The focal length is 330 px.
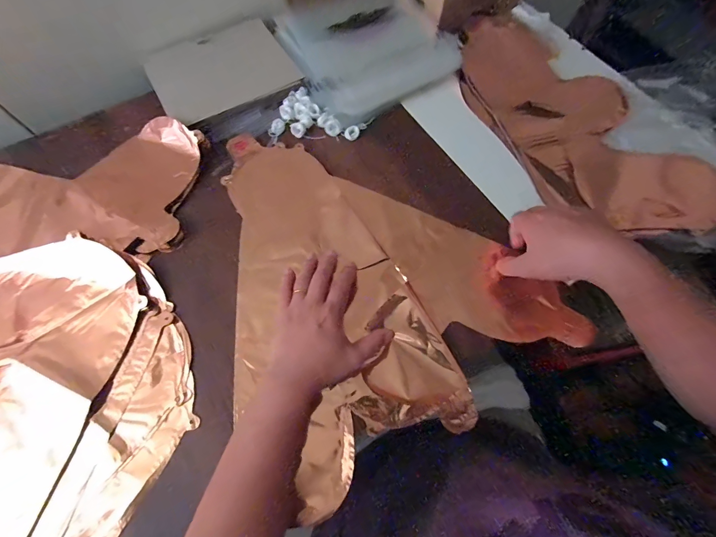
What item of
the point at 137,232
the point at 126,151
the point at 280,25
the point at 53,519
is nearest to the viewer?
the point at 53,519

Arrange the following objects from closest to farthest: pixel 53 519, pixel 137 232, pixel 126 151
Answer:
pixel 53 519
pixel 137 232
pixel 126 151

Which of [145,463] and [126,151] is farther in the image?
[126,151]

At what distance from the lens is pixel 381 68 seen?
1.714ft

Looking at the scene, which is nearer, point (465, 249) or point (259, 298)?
point (259, 298)

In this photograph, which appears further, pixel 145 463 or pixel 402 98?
pixel 402 98

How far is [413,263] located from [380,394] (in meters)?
0.158

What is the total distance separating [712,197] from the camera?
1.419 ft

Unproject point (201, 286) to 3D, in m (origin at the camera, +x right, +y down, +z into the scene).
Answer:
(-0.184, 0.021, 0.381)

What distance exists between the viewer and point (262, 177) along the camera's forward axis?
0.440 meters

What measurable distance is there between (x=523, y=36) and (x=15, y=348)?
81.7 centimetres

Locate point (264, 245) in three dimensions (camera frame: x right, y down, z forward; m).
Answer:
(-0.115, -0.028, 0.403)

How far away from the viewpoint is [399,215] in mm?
422

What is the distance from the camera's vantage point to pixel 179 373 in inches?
13.43

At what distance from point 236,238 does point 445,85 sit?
389mm

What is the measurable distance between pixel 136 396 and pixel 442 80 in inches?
22.93

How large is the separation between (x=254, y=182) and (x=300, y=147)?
3.22 inches

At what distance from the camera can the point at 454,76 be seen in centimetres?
51.0

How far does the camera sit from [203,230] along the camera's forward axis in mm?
407

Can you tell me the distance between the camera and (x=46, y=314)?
0.355 metres

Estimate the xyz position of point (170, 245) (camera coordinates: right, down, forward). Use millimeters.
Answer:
(-227, -27, 393)

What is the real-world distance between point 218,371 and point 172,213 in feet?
0.680

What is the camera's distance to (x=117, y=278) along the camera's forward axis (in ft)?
1.206
